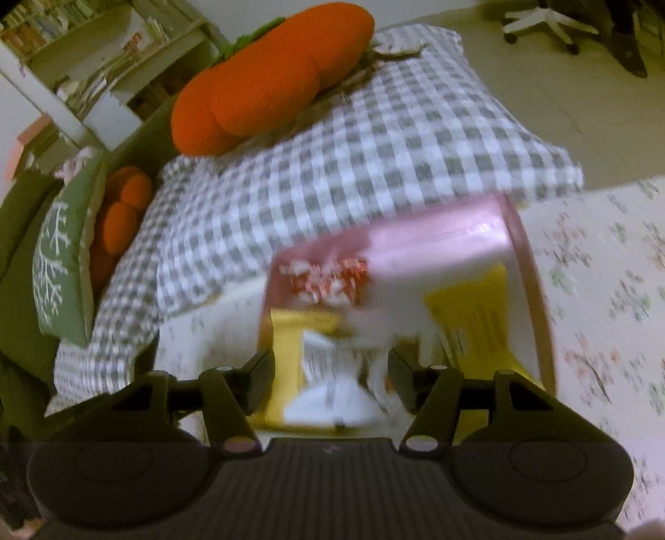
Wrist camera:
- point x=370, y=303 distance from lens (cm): 29.8
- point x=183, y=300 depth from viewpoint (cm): 42.1
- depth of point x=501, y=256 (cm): 25.0
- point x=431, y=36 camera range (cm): 42.4
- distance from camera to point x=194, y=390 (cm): 8.2
